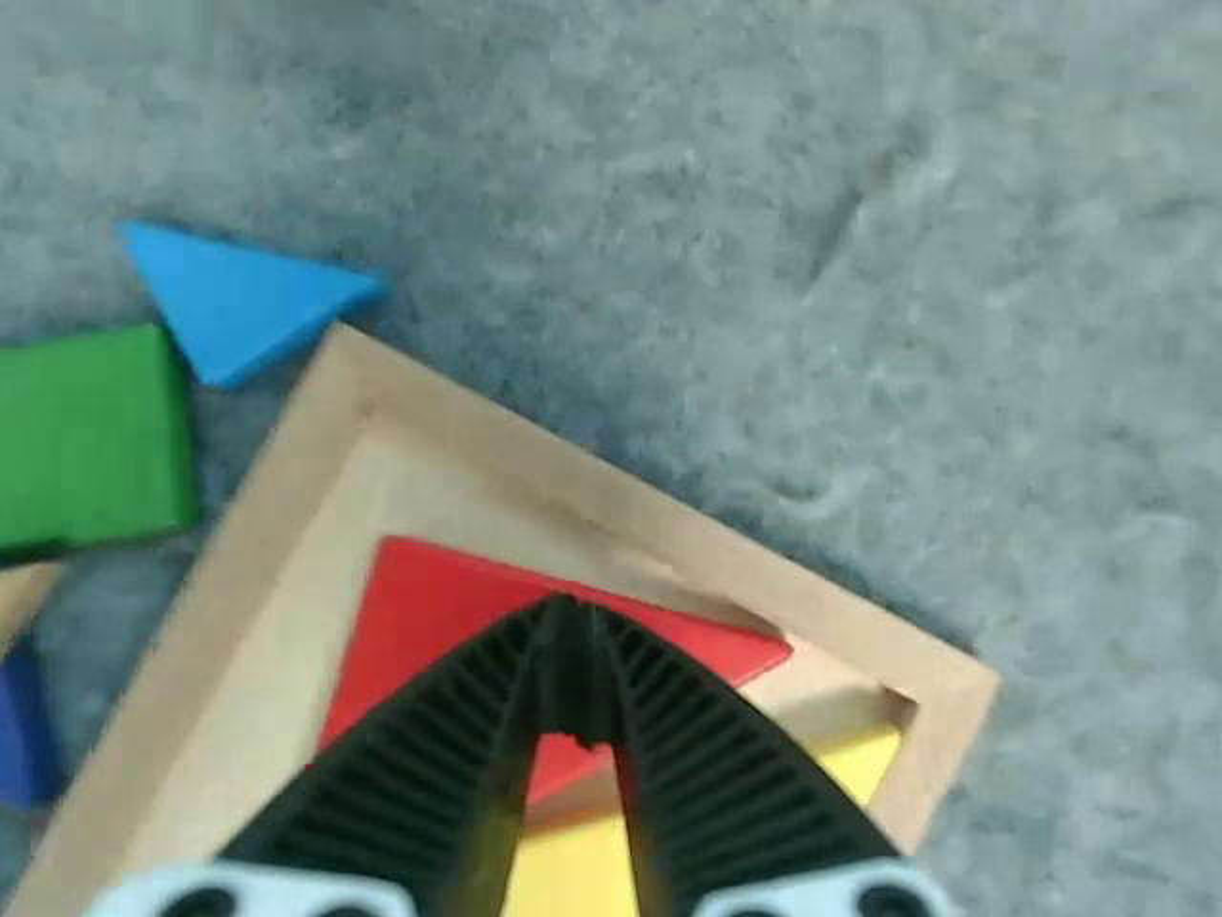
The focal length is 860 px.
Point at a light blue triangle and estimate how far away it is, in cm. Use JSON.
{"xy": [239, 306], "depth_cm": 14.5}
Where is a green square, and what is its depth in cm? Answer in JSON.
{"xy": [96, 430], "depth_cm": 14.4}
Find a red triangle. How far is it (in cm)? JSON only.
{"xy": [430, 597], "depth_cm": 13.8}
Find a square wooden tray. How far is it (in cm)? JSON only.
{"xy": [379, 449], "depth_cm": 14.9}
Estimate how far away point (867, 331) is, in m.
0.15
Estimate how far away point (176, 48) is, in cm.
16.0
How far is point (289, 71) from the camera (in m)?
0.16
